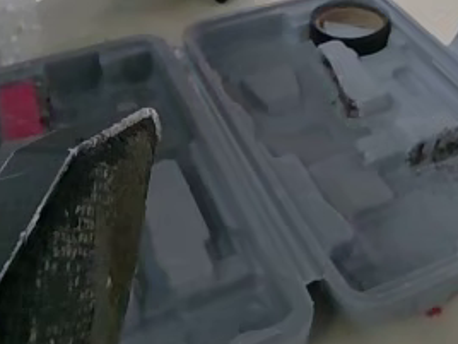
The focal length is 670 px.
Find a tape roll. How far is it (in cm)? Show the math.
Location: (359, 24)
Endpoints: (312, 18), (389, 35)
Size in pixels = √((389 - 312)² + (35 - 18)²) = 79 px
Actual size ≈ 4.5 cm
Distance = focal length · actual size / size in pixels = 670 · 4.5 / 79 = 38.2 cm
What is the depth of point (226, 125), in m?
0.30
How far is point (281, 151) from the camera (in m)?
0.29
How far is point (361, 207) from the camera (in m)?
0.27
